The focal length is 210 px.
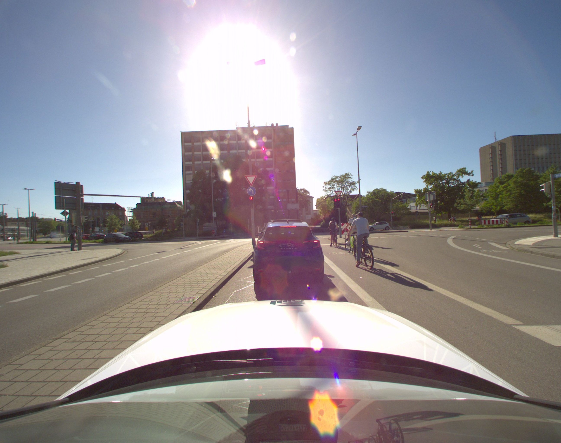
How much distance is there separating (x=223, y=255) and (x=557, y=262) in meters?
11.9

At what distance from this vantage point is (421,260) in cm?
780

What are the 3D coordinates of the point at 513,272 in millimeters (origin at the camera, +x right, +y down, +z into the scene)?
(6309, 1417, 5794)

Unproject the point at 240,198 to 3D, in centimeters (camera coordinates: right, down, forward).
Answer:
(-1070, -514, 5070)

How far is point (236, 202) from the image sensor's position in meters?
51.0

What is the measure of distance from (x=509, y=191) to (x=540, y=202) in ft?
17.3

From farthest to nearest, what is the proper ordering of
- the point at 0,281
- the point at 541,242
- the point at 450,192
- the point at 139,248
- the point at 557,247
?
the point at 450,192
the point at 139,248
the point at 541,242
the point at 557,247
the point at 0,281

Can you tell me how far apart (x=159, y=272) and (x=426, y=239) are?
1569 centimetres

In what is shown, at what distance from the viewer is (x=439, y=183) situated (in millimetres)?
46642

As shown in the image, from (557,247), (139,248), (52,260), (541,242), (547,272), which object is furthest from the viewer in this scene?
(139,248)

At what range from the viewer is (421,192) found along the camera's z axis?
47538 mm

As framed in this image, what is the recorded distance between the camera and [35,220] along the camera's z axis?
176 ft

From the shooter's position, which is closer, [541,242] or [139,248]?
[541,242]

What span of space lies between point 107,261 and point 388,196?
140ft

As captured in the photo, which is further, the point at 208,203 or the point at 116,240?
the point at 208,203

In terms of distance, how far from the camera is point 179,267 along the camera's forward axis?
7.61 metres

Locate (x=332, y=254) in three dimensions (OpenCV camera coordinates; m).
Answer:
(2.17, 1.52, 9.54)

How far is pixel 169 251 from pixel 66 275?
244 inches

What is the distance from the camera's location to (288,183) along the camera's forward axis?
79933 mm

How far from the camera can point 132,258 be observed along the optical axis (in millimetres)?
11164

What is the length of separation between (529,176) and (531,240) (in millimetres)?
53771

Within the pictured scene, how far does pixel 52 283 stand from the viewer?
6.35m

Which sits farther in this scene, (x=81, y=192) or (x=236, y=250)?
(x=81, y=192)
